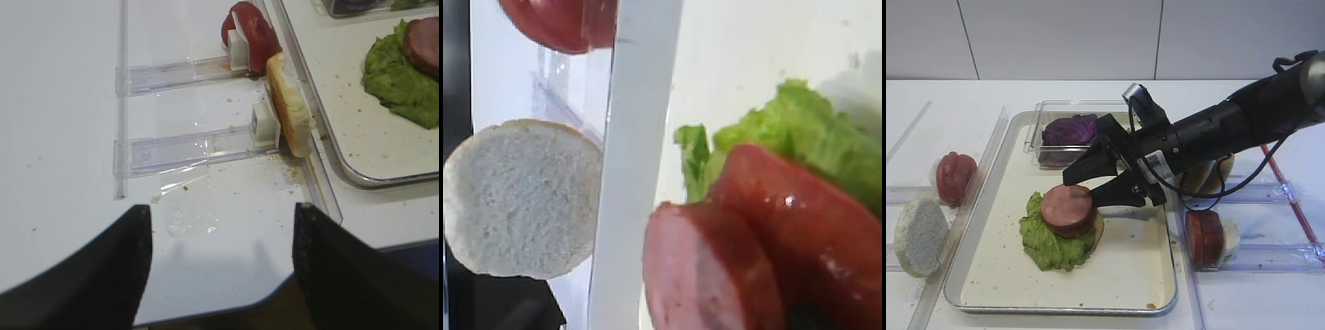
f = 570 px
From where the picture was taken, the red tomato slice near x=827, y=241 is about five inches away.
The surface at x=653, y=299 is at a depth of six inches.
Measured in 3D, the distance from the red tomato slice near x=827, y=241 to the surface at x=716, y=277 is one inch.
